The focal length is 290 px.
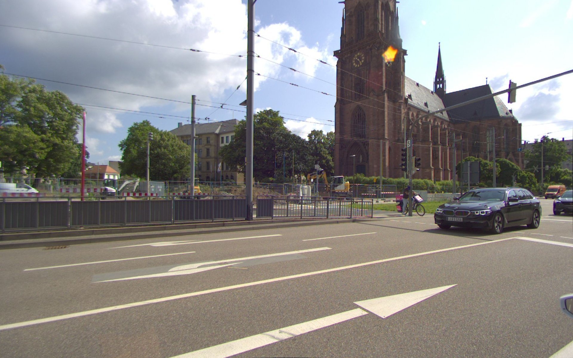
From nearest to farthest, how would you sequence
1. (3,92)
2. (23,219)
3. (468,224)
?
(23,219)
(468,224)
(3,92)

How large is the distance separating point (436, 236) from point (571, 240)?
11.0ft

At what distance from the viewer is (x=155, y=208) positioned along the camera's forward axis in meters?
9.76

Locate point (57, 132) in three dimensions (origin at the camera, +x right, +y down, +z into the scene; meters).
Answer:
(-44.85, -9.18, 57.03)

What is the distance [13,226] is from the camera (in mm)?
7967

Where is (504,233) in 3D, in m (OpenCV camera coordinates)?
(6.53, 1.51, 8.89)

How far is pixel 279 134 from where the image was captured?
60.9m

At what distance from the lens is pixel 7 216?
7919 mm

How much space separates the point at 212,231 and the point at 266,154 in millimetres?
53102

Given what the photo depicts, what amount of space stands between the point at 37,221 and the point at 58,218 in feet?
1.56

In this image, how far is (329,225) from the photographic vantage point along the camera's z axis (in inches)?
435

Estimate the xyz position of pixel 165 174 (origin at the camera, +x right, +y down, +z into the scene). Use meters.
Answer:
(-32.84, -1.74, 78.44)

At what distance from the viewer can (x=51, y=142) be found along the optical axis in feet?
177

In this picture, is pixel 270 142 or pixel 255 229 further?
pixel 270 142

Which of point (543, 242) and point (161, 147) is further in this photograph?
point (161, 147)

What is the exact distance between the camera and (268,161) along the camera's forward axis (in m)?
62.5

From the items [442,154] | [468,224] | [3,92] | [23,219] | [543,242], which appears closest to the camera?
[543,242]

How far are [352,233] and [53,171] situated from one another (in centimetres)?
6069

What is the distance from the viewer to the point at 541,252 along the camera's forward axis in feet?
20.7

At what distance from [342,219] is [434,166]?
63.9 metres

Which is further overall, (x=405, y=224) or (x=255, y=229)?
(x=405, y=224)

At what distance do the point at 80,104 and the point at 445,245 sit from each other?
6895 cm

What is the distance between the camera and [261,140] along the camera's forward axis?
212 feet
